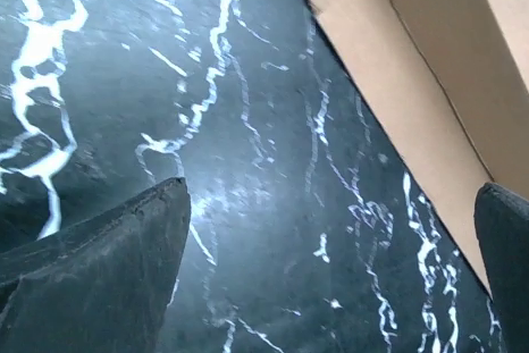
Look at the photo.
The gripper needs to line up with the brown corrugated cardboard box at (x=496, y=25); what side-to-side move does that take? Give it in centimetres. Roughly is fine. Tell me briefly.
Estimate: 8 centimetres right.
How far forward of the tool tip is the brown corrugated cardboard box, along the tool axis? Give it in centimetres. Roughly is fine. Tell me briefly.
Still 12 centimetres.
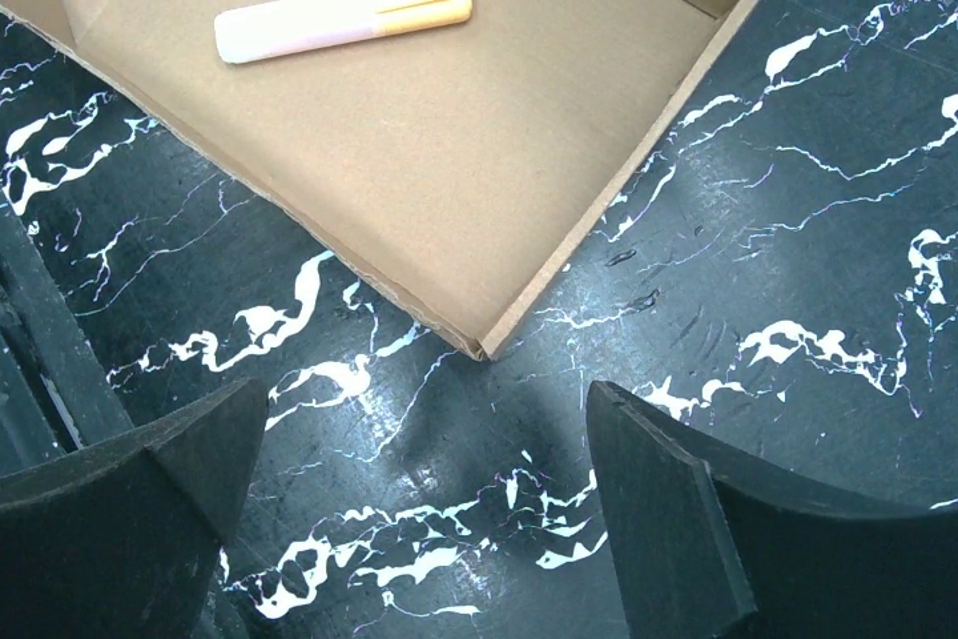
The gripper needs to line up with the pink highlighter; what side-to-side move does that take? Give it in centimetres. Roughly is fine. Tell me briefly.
Estimate: 7 centimetres left.
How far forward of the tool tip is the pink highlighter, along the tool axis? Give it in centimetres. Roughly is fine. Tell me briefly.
Still 19 centimetres.
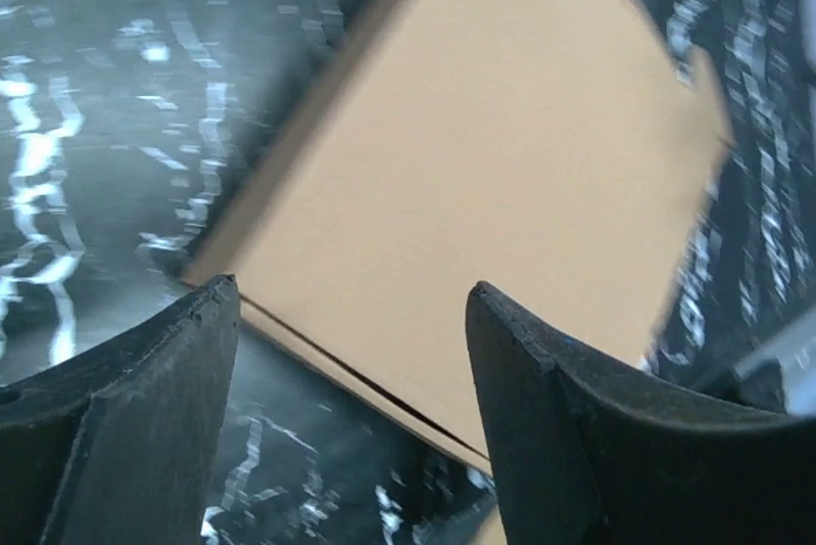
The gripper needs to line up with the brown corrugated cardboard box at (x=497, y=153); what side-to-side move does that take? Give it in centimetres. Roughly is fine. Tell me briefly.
Estimate: 7 centimetres right.
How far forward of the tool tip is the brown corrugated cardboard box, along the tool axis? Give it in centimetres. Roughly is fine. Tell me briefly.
Still 12 centimetres.
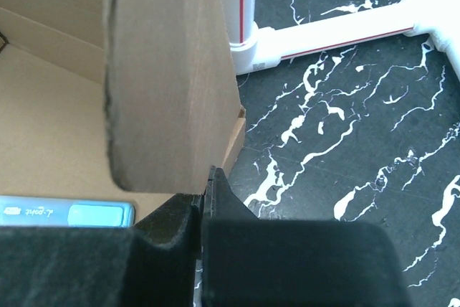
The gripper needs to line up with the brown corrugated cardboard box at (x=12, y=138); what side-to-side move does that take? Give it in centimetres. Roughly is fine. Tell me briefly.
Estimate: 17 centimetres left.
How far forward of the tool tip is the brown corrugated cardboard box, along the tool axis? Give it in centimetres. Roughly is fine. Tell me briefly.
Still 9 centimetres.
